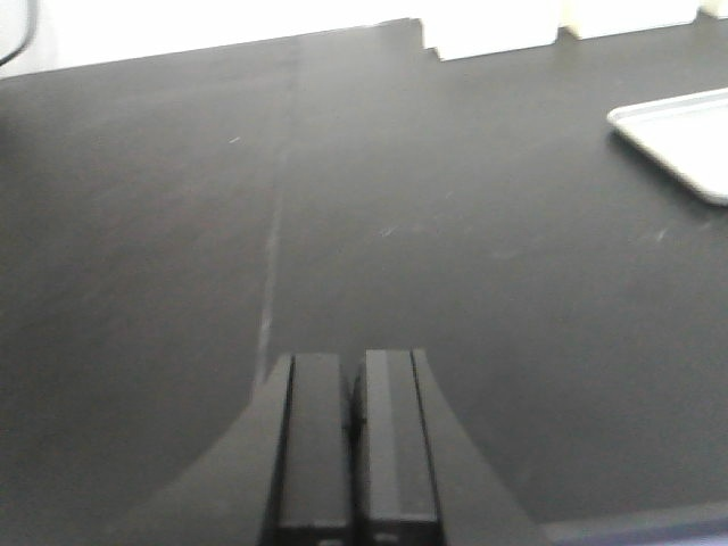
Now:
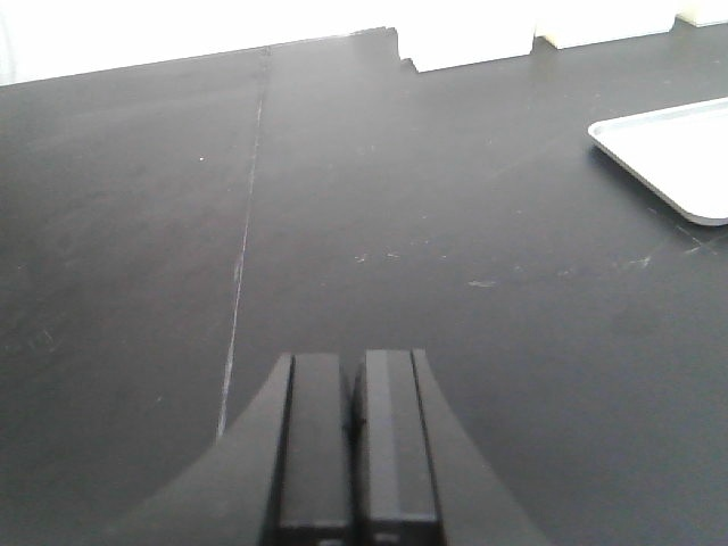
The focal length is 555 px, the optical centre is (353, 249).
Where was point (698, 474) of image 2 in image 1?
[701, 422]
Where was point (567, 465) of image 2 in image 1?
[578, 411]
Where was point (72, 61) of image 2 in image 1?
[108, 49]
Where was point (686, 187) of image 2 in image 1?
[701, 168]
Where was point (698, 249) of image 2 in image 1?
[711, 225]
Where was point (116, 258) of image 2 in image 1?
[158, 229]
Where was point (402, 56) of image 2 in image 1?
[426, 45]
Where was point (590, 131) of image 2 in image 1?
[610, 116]
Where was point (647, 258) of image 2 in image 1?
[661, 233]
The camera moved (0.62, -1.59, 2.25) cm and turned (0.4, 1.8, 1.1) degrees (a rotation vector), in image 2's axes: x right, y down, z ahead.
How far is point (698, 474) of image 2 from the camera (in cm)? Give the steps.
Same point in image 1: (701, 422)
Lens distortion: small
Corrected for the turn = (701, 422) rotated by (-0.4, -1.8, -1.1) degrees = (681, 416)
Shift in y = 416 - 474 = -58 px
Pixels from centre = 416 - 249 = 167 px
Depth = (focal length · move down - pixels from centre · move ahead) / shift = (555 · (-1.59) - 167 · 2.25) / (-58) = (-882.45 - 375.75) / (-58) = -1258.2 / (-58) = 21.7 cm
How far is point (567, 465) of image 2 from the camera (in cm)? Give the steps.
Same point in image 1: (578, 411)
Lens distortion: small
Corrected for the turn = (578, 411) rotated by (-0.4, -1.8, -1.1) degrees = (561, 409)
Shift in y = 409 - 465 = -56 px
Pixels from centre = 409 - 249 = 160 px
Depth = (focal length · move down - pixels from centre · move ahead) / shift = (555 · (-1.59) - 160 · 2.25) / (-56) = (-882.45 - 360) / (-56) = -1242.45 / (-56) = 22.2 cm
